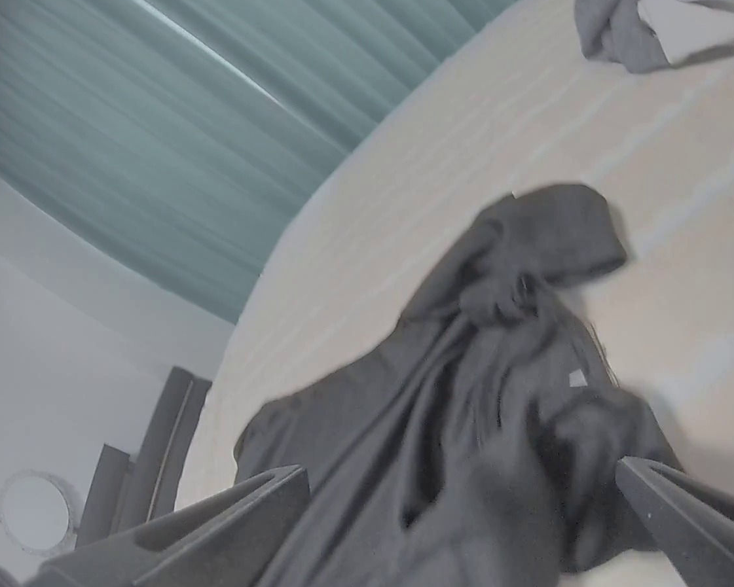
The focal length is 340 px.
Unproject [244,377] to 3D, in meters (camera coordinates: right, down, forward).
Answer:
(-0.254, 0.169, 0.689)

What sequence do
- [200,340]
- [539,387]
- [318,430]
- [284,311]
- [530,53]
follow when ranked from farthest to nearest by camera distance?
[200,340]
[284,311]
[530,53]
[318,430]
[539,387]

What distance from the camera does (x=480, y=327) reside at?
19.3 cm

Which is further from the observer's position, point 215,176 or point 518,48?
point 215,176

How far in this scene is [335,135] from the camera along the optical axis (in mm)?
1510

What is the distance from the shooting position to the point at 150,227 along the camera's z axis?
202.1cm

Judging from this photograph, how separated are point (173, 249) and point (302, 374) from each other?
2110mm

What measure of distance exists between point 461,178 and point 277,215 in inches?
65.69

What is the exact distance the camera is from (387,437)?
21.9 centimetres

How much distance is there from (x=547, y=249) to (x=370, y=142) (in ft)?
3.191

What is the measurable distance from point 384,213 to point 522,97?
0.245 metres

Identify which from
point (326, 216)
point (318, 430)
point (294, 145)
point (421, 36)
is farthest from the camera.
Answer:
point (294, 145)

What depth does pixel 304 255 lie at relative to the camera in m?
0.806

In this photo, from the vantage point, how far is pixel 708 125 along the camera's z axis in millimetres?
122

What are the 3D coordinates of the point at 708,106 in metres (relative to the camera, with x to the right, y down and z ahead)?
(0.204, -0.123, 0.125)

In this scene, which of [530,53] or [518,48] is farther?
[518,48]

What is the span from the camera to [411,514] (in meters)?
0.163

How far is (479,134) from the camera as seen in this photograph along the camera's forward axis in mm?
377

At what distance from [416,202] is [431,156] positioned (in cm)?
11.0

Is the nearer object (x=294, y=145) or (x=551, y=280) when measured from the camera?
(x=551, y=280)

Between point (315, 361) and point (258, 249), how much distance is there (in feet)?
5.914

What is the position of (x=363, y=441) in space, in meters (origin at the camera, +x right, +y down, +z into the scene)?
(-0.006, 0.108, 0.241)

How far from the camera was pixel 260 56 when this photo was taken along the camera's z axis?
128.5 centimetres
